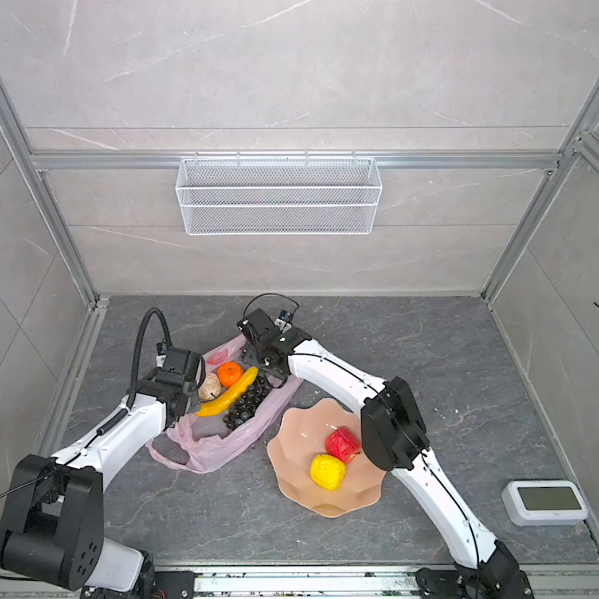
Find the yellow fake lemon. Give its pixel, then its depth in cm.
(325, 469), 83.8 cm
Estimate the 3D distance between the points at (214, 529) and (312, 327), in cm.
57.3
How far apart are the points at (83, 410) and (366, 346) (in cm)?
72.8
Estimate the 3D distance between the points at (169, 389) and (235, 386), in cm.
35.2
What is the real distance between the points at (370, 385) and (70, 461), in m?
0.433
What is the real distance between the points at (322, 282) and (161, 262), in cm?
47.1
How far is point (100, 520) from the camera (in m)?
0.467
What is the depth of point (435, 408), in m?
0.998
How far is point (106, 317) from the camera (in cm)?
118.6
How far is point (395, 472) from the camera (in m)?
0.672
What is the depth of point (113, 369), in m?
1.079
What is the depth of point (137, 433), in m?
0.565
